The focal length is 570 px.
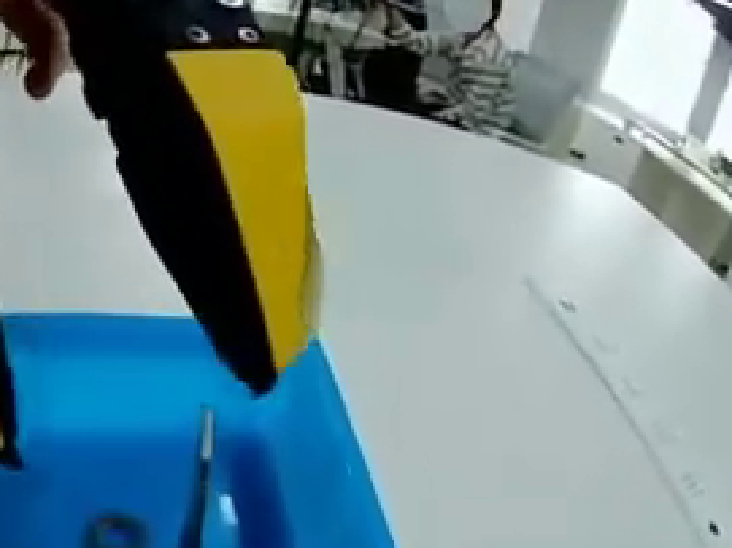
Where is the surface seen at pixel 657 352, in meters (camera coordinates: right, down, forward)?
(0.258, 0.048, 0.449)

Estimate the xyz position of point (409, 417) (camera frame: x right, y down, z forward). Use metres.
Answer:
(0.021, 0.064, 0.259)

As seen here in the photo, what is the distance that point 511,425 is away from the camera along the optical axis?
0.284 meters

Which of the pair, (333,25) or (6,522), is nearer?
(6,522)

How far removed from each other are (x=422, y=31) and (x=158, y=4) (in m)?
2.273

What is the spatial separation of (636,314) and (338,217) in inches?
11.54

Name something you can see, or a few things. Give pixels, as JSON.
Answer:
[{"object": "tweezers", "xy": [185, 546]}]

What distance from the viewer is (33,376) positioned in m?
0.162

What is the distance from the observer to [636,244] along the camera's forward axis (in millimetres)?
724

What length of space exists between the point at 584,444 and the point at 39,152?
0.433 m

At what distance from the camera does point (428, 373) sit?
29.3cm

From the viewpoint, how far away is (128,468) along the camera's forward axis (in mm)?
177

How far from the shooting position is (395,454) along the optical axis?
236 millimetres

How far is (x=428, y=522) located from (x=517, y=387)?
126 mm

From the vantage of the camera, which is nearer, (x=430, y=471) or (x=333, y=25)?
(x=430, y=471)

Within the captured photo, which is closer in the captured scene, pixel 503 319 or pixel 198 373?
pixel 198 373

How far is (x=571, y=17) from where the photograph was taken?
3.855 meters

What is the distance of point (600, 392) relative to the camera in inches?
13.77
